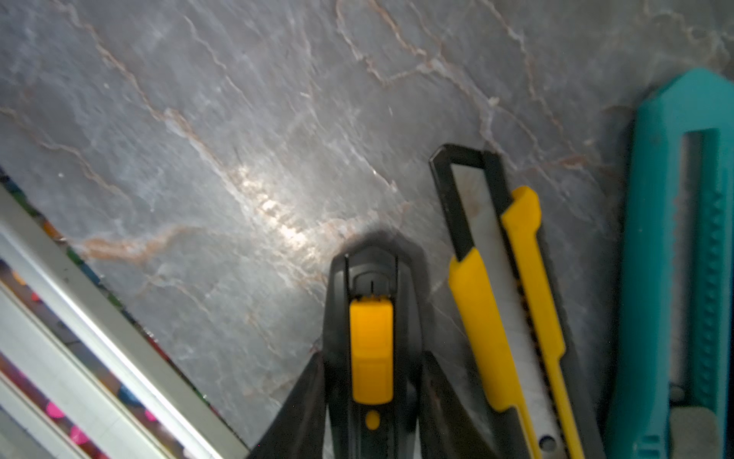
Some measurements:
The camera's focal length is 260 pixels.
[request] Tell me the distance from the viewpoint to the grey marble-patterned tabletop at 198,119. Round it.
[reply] It's about 8 centimetres away.
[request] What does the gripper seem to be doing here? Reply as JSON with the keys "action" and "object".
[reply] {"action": "grasping", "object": "black cutter with a yellow slider"}
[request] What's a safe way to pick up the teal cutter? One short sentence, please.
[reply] Hold it by its body and keep the blade retracted.
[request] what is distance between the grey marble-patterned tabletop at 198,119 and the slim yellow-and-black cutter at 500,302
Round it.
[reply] Around 11 centimetres.
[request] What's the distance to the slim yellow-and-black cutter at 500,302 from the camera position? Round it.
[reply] The depth is 8 centimetres.
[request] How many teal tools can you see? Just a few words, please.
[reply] Just one.
